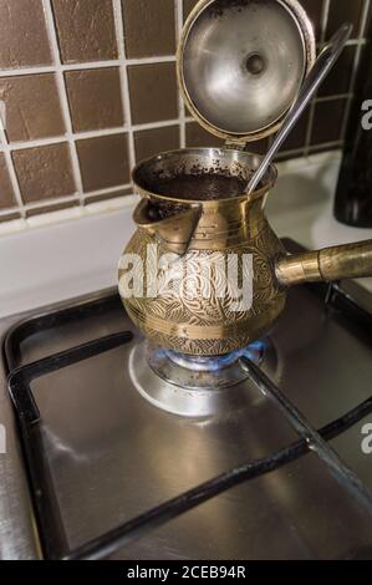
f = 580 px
| the brown ceramic tile at 95,98 grip opening (millimeters) | 43 |
| the black grate bar at 51,366 span across (millimeters) | 10 |
| camera depth of the brown ceramic tile at 95,98 (millimeters) | 423 |
